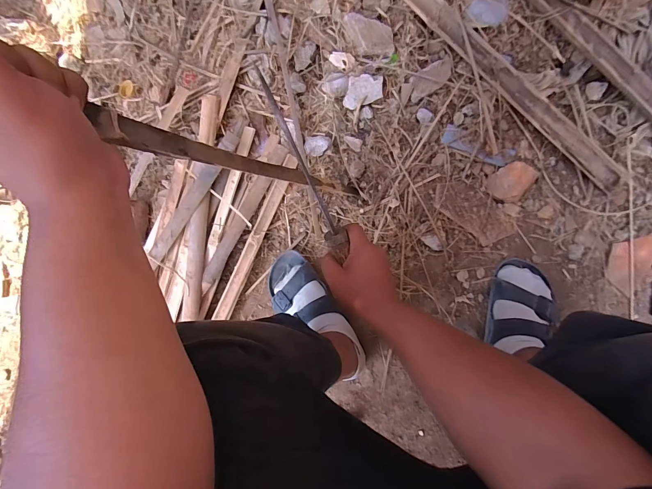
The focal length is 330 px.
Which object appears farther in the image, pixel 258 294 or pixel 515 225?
pixel 258 294

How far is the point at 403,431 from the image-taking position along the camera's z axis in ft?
2.13

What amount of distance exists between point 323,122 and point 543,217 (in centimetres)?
45.4

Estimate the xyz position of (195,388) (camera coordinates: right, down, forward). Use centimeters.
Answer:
(-9.2, 10.2, 23.4)

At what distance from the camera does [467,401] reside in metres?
0.28

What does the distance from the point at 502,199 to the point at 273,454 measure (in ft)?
1.82

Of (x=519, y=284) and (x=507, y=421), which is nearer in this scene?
(x=507, y=421)

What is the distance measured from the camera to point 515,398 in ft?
0.86

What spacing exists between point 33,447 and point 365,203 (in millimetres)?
576

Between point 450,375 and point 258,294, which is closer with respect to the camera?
point 450,375

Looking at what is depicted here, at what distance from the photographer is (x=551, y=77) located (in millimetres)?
616

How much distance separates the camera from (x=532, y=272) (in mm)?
600

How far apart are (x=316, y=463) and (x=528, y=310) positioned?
45.4 cm

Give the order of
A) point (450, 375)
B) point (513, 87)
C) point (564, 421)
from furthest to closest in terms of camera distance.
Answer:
point (513, 87) → point (450, 375) → point (564, 421)

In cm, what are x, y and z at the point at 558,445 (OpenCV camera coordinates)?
(16.5, 14.2, 23.4)

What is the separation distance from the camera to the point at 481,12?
58.7 centimetres

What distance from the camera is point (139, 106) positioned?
0.76 meters

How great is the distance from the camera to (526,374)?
273 mm

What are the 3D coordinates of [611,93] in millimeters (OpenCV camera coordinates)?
(541, -286, 627)

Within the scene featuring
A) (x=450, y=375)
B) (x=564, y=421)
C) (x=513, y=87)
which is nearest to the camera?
(x=564, y=421)

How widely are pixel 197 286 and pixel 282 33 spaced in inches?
21.15

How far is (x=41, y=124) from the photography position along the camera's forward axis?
6.77 inches

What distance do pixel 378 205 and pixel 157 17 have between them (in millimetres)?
660
